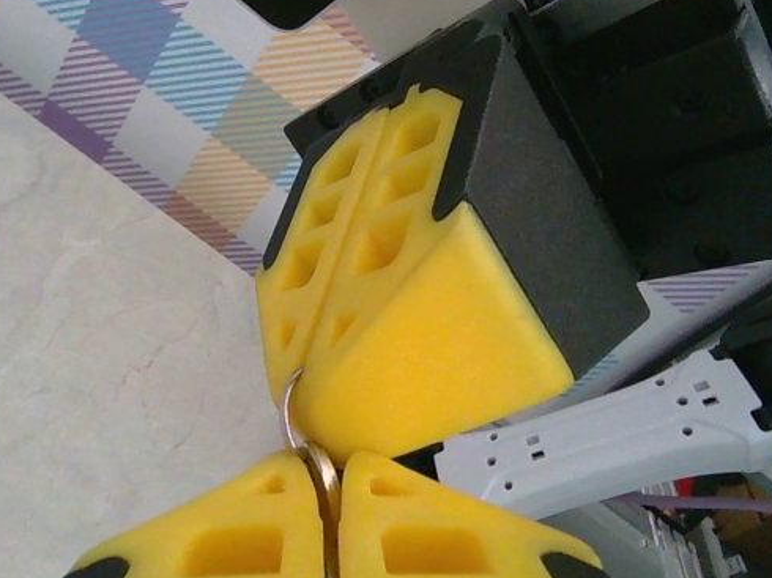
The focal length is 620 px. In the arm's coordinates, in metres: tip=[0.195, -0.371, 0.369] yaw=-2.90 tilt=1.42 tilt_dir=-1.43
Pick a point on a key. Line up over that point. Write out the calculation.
Key: at (320, 473)
Going straight down, the gripper lands at: (331, 489)
Error right in the image: about -0.007 m
Error up in the image: about -0.004 m
Image right, in the arm's axes = (cos(yaw), sin(yaw)) = (cos(-2.90), sin(-2.90)) = (-0.971, -0.239)
Image up, in the arm's axes = (-sin(yaw), cos(yaw)) = (0.239, -0.971)
Move = error right * image right + error up * image up = -0.007 * (-0.971, -0.239) + (-0.004) * (0.239, -0.971) = (0.006, 0.006) m
Goal = tip + move = (0.195, -0.371) + (0.006, 0.006) = (0.201, -0.365) m
Length of the move = sqrt(0.006^2 + 0.006^2) = 0.008 m
Lined up before moving (within 0.02 m)? 0.008 < 0.02, so yes
